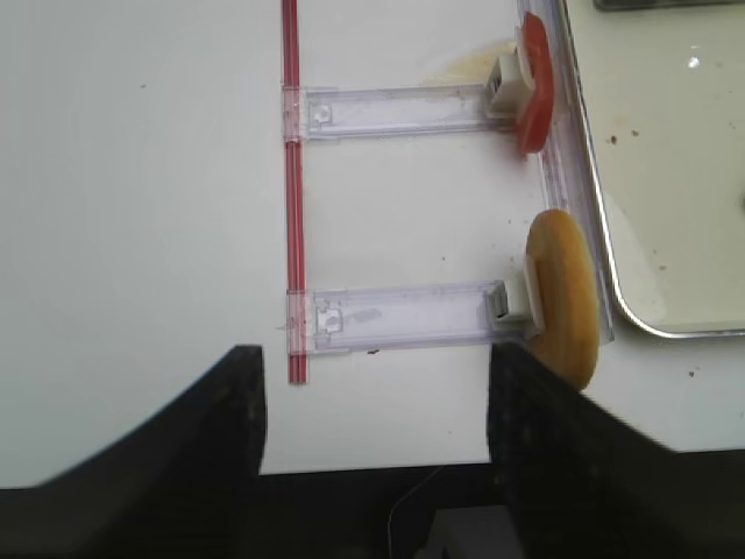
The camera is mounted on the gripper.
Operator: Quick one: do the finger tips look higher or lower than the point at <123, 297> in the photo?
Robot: lower
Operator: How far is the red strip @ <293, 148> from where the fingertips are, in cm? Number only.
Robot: 27.5
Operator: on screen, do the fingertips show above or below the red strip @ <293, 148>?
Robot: below
